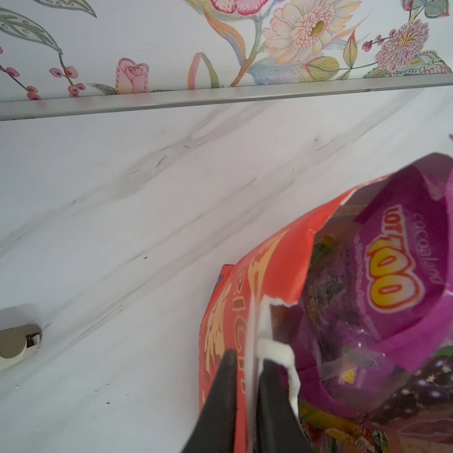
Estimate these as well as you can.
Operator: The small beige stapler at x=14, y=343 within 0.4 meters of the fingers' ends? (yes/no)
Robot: yes
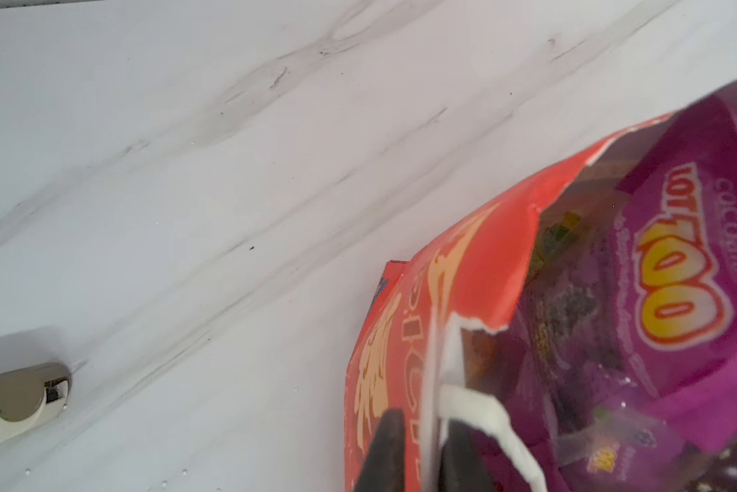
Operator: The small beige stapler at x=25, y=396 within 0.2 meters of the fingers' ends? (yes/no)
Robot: no
